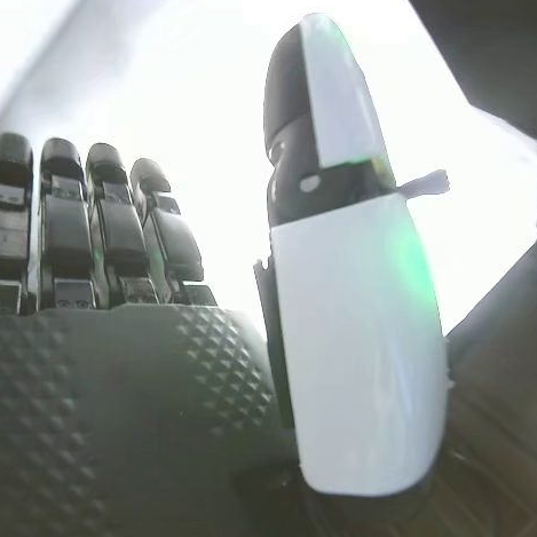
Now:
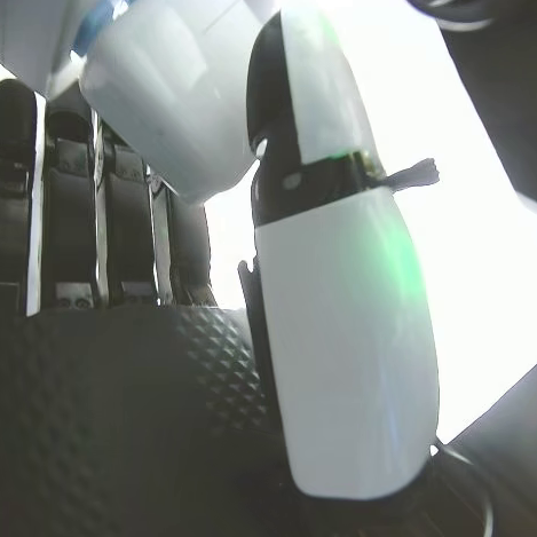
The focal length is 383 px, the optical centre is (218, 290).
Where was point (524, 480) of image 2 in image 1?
[510, 418]
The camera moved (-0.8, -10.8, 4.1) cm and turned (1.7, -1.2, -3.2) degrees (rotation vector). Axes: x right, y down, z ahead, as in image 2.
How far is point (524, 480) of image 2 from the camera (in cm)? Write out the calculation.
In image 1: (510, 418)
Lens distortion: too large to triangulate
Depth ≈ 148.4 cm
